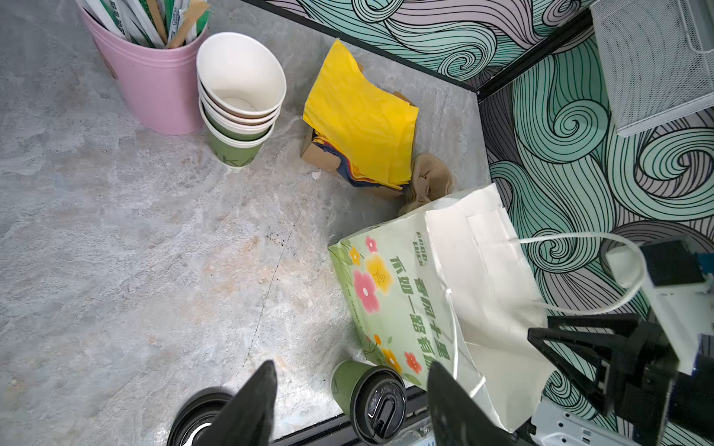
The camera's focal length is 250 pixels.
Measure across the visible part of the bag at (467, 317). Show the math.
Real size ≈ 27.6 cm
Edge pixels: (367, 359), (538, 289)
Size in the image = sqrt((538 - 367)^2 + (359 - 289)^2) = 185 px
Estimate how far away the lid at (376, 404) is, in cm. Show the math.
Real size ≈ 7.5 cm
Edge pixels: (352, 402), (405, 408)
Size in the image = sqrt((405 - 352)^2 + (408 - 402)^2) = 53 px
Depth = focal length * real size / size in the image = 250 * 7.5 / 53 = 35.4 cm
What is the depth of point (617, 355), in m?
0.221
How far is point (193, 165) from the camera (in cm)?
38.3
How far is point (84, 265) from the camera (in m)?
0.307
